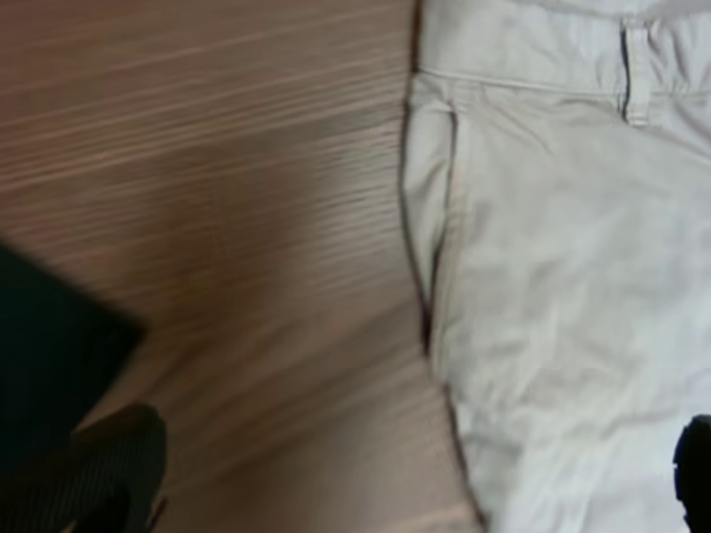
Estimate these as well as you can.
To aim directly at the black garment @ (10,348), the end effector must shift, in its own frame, down.
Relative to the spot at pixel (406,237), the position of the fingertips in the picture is lower.
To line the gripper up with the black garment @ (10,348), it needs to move 0.19 m left.
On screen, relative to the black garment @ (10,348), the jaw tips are lower.
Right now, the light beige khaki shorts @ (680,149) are 0.27 m from the gripper tips.
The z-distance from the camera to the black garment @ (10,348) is 0.25 m.
